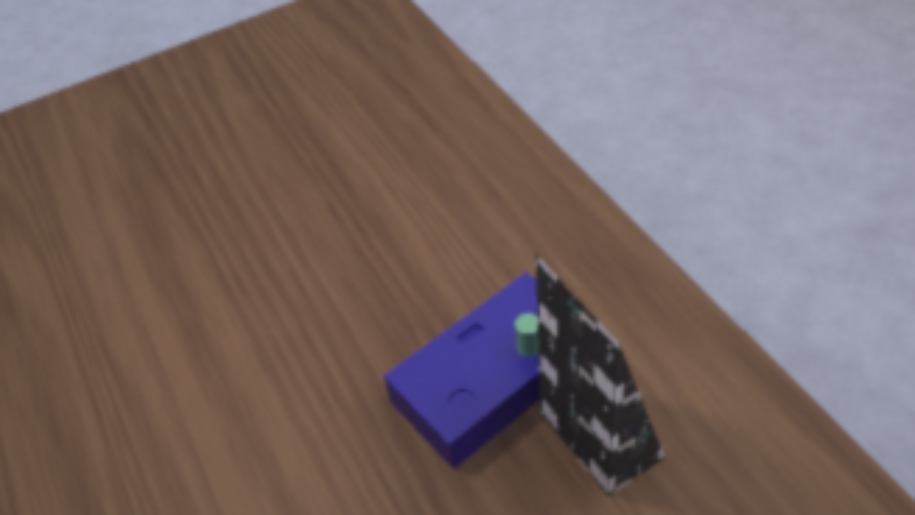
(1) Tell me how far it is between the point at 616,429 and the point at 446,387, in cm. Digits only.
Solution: 14
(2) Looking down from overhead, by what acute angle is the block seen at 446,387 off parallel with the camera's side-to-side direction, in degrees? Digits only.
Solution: 40
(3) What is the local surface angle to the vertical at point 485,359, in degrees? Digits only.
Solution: 90
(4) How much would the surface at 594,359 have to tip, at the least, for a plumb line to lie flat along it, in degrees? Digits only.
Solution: 0
